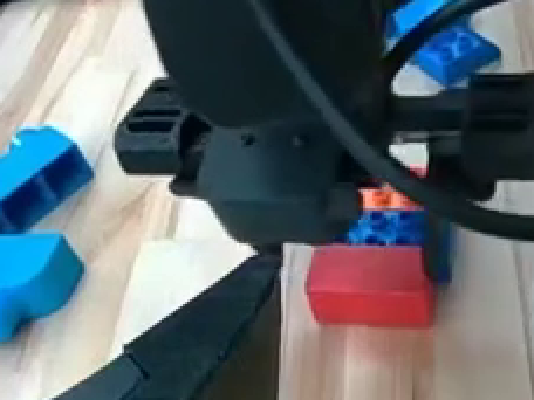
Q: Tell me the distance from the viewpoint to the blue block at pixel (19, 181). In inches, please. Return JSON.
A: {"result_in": 18.9}
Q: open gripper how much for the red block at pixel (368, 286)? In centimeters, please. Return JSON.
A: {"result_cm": 3.8}
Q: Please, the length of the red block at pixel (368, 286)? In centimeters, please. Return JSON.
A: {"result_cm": 6.1}
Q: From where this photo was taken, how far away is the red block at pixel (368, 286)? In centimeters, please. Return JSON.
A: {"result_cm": 36.8}
